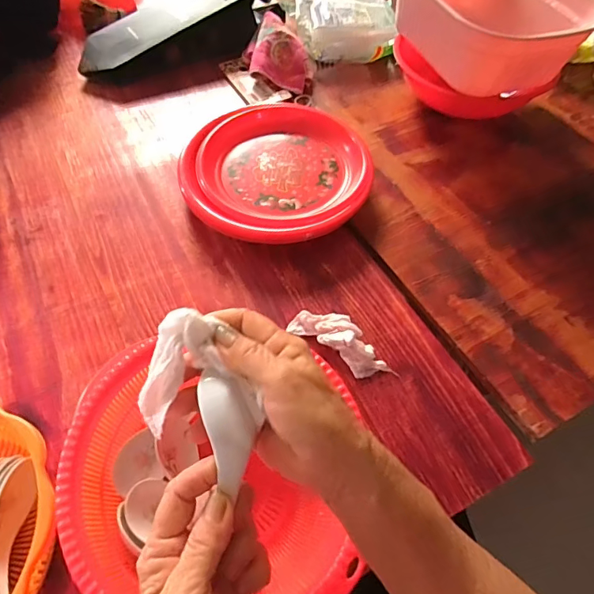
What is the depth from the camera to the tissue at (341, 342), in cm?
51.3
